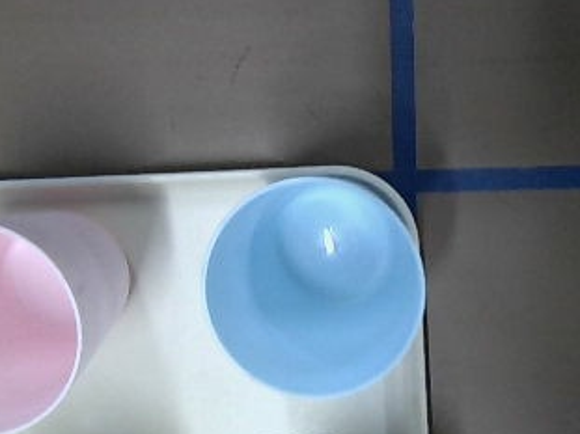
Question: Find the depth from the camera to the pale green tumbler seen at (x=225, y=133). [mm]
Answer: No pale green tumbler visible.

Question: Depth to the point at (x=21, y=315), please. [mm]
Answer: 386mm.

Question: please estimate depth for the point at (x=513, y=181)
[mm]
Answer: 365mm.

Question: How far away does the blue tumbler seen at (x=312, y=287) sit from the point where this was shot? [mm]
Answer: 382mm.

